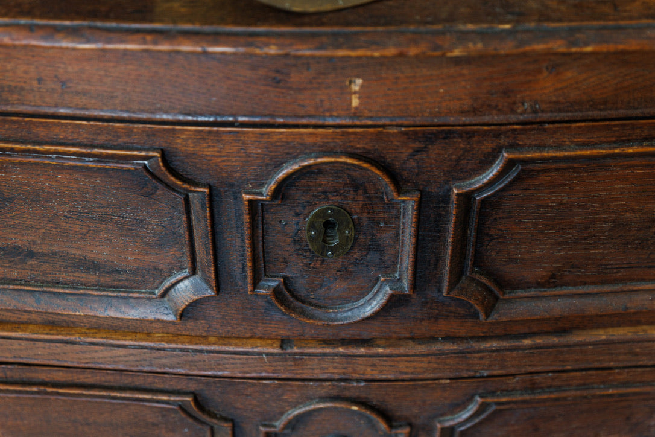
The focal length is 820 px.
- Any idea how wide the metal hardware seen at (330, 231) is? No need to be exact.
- 4 cm
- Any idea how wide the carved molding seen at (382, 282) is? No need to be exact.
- 13 cm
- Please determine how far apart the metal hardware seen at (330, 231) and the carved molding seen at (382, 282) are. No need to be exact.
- 6 cm
